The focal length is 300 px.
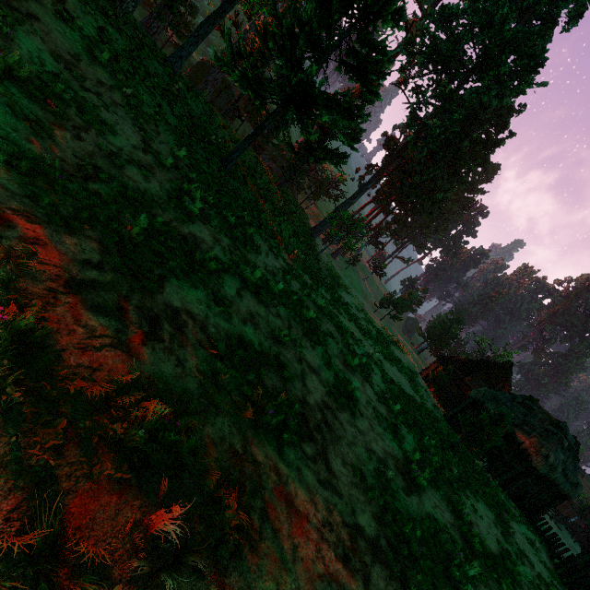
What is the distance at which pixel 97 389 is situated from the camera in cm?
280

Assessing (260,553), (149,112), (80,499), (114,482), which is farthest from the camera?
(149,112)

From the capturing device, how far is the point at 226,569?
264cm

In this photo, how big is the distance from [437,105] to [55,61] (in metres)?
33.9

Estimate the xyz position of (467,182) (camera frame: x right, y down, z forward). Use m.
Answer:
(22.50, -14.70, 38.41)

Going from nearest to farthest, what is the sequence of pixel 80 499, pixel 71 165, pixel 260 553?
pixel 80 499
pixel 260 553
pixel 71 165

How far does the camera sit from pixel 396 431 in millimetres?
10367

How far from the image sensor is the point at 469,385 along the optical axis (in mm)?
30250

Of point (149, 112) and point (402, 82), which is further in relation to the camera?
point (402, 82)

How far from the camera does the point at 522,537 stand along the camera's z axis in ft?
45.0

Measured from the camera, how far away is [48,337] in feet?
9.23

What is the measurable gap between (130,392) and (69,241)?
2.60 meters

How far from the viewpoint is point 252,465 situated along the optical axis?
3957 millimetres

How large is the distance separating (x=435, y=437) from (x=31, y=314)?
17310mm

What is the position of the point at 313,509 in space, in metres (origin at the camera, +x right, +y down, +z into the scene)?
(0.29, 3.24, 4.46)

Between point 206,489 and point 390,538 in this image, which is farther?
point 390,538

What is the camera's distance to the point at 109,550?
2033 mm

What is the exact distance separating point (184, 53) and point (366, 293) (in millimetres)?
41736

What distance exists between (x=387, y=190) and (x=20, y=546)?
48.3 metres

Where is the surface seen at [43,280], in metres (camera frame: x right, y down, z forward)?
(-2.80, -0.16, 3.29)

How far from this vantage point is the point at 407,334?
229 ft

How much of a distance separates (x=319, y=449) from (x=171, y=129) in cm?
1397

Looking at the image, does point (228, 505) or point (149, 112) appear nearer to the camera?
point (228, 505)
